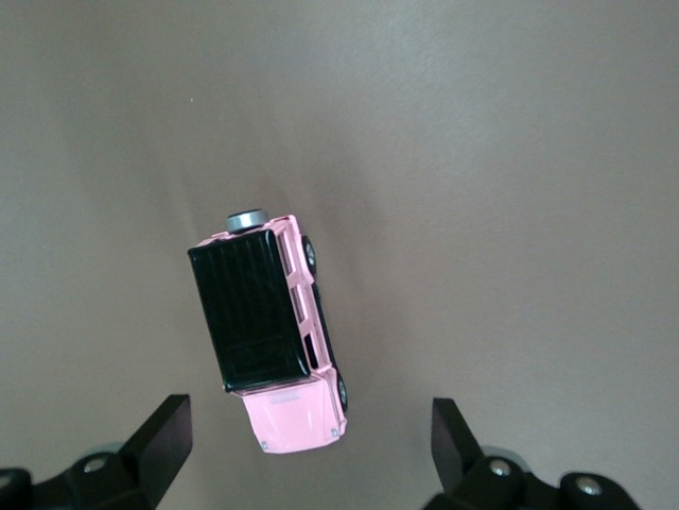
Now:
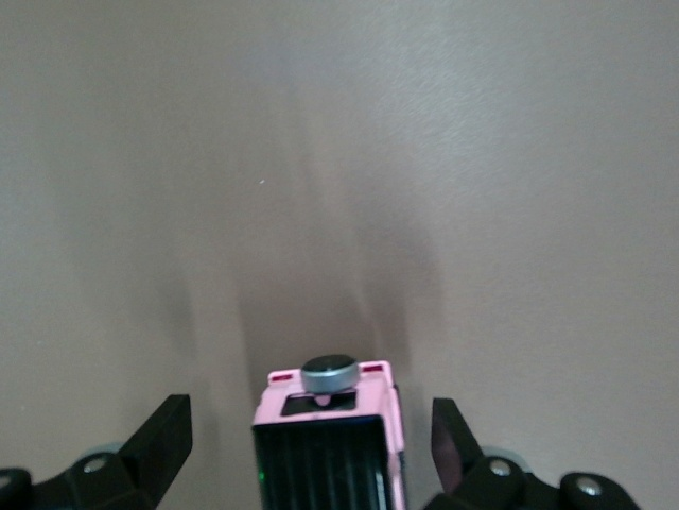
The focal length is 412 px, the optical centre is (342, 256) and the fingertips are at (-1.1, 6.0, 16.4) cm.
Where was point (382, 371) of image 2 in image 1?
[288, 220]
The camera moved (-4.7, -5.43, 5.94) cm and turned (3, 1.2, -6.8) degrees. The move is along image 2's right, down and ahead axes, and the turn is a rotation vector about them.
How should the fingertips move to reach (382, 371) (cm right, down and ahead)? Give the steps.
Match in image 1: (288, 220)
Lens distortion: small
Without the rotation = (288, 220) rotated by (-3, -1.2, 6.8) degrees = (283, 235)
Shift in y = 235 - 371 = -136 px
Pixels from centre = 235 - 256 = -21 px
Depth = (focal length · move down - pixels from centre · move ahead) / shift = (412 · (-5.43) - (-21) · 5.94) / (-136) = (-2237.16 - (-124.74)) / (-136) = -2112.42 / (-136) = 15.5 cm
Right of the camera = (x - centre x) · depth / focal length = (382 - 342) · 15.5 / 412 = 1.5 cm
Down from the camera = (y - centre y) · depth / focal length = (371 - 256) · 15.5 / 412 = 4.3 cm
Offset = (right, down, depth) - fingertips = (1.5, 4.3, 15.5) - (-1.1, 6.0, 16.4) = (2.6, -1.7, -0.9) cm
Would the fingertips close on that exact spot? maybe
